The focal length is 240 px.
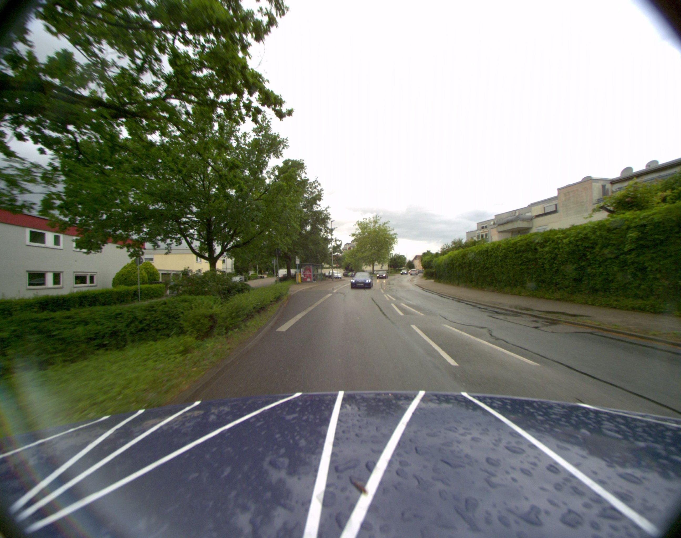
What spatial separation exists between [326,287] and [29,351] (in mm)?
20216

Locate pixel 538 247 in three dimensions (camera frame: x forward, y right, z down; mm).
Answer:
(11263, 9266, -1134)

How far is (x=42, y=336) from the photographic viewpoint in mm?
3901

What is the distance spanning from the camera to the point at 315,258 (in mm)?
35364

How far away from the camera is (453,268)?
74.4 feet

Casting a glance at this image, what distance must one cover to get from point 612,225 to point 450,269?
1500 cm

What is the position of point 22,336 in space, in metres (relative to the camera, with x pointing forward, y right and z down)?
(3.87, -5.18, 1.05)

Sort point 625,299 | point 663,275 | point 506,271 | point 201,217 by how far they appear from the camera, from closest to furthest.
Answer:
point 663,275 → point 625,299 → point 201,217 → point 506,271

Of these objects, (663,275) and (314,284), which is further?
(314,284)

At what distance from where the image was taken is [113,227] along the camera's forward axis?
32.7 feet

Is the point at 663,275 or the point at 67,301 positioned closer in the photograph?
the point at 663,275

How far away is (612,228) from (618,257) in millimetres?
1024

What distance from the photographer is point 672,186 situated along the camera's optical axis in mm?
13138

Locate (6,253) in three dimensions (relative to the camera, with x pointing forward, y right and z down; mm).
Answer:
(13372, -18726, -1025)

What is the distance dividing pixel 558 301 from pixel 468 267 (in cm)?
858

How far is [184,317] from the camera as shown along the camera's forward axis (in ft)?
14.9

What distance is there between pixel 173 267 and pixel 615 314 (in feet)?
154

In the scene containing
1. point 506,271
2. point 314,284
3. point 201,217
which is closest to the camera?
point 201,217

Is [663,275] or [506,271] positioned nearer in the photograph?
[663,275]

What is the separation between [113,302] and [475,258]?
78.3 ft

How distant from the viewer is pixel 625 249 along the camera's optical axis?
25.6ft

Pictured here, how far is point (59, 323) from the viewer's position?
4.36 metres

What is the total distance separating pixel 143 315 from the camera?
482cm
